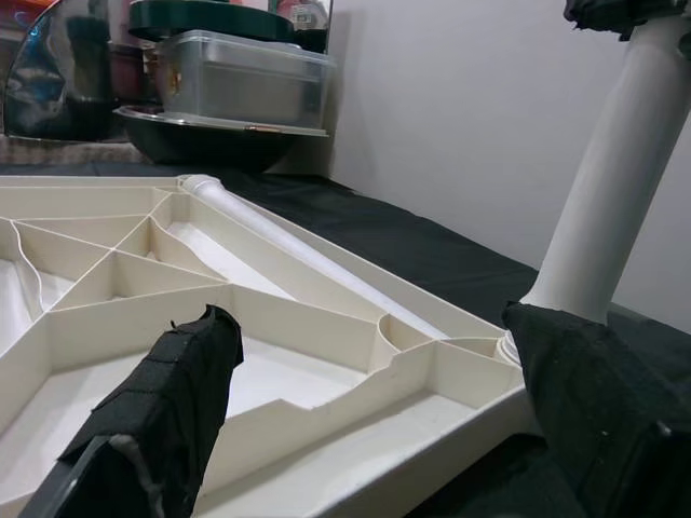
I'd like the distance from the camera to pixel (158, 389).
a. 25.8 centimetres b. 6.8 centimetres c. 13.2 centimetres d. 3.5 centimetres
b.
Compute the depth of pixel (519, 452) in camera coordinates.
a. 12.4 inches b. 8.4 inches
b.
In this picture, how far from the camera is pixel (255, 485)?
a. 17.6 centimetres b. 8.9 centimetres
a.
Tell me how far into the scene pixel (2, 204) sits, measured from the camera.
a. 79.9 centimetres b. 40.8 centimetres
b.
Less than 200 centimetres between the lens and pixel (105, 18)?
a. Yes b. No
a.
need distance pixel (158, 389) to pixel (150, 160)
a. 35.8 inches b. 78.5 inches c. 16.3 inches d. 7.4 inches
a.
